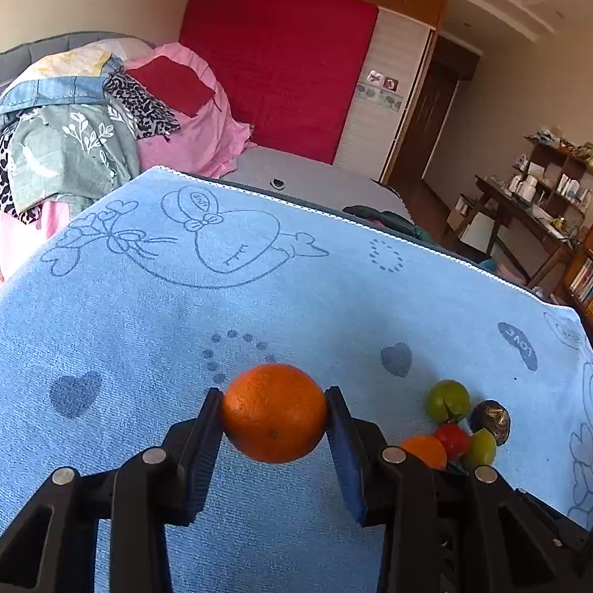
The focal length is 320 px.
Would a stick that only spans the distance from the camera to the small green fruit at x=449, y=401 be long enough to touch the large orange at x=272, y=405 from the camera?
yes
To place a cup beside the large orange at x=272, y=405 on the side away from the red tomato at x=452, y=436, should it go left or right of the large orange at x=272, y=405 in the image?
left
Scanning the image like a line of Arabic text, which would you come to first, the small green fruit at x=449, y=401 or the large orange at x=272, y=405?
the small green fruit
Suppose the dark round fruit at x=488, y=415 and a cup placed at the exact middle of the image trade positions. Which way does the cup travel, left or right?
right
